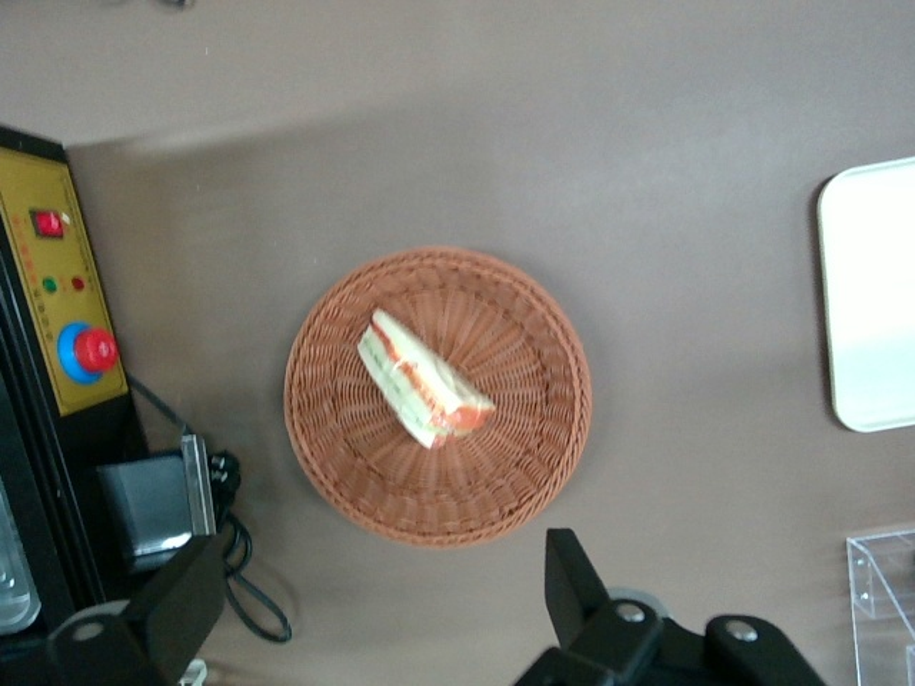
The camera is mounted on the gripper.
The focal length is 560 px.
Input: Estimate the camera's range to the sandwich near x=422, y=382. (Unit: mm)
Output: Roughly 472 mm.
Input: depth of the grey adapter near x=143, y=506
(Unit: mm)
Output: Depth: 540 mm.
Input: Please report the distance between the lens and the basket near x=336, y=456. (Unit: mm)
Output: Estimated at 563 mm.
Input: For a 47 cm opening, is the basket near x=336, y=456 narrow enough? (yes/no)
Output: yes
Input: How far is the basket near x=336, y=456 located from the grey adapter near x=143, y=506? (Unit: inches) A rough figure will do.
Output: About 8 in.
